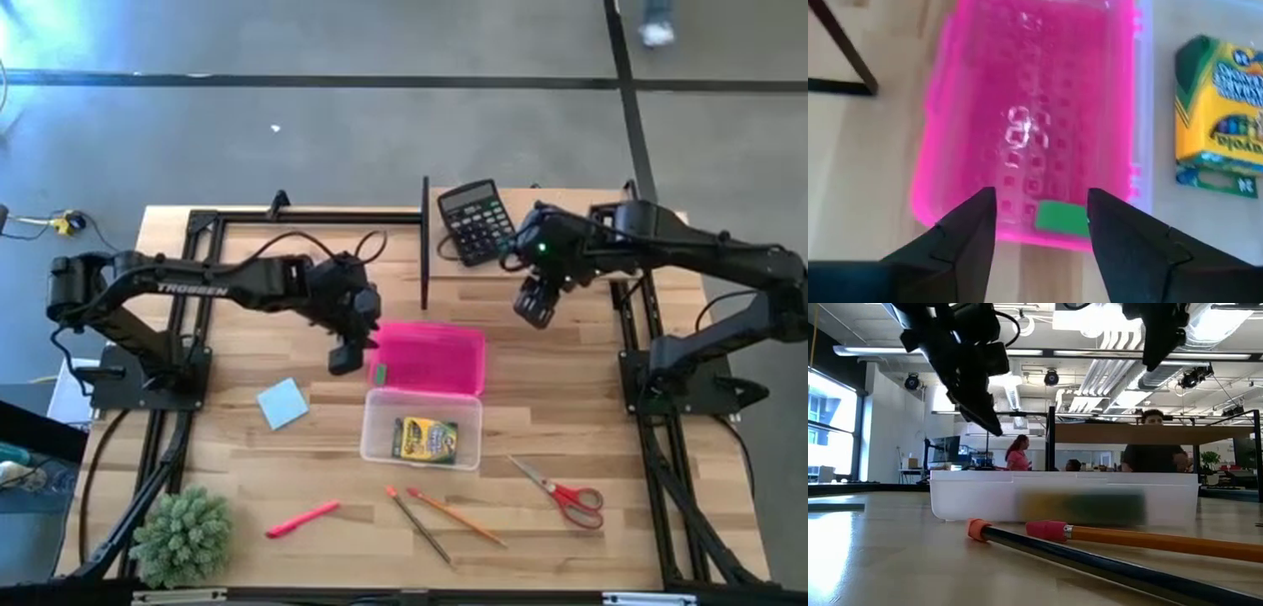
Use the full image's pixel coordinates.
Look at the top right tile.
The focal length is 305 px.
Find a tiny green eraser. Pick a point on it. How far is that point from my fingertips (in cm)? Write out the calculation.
Where the fingertips would meet: at (1048, 203), depth ~ 11.0 cm
Tiny green eraser: at (1059, 217), depth ~ 20.2 cm
Forward = object depth - fingertip depth = 20.2 - 11.0 = 9.2 cm
Right of the fingertips ~ 1.7 cm
Down from the fingertips ~ 2.5 cm
Straight-line distance = sqrt(forward**2 + right**2 + down**2) = sqrt(9.2**2 + 1.7**2 + 2.5**2) = 9.7 cm
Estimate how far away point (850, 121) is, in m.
0.216
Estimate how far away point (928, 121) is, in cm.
22.0
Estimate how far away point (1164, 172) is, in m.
0.234
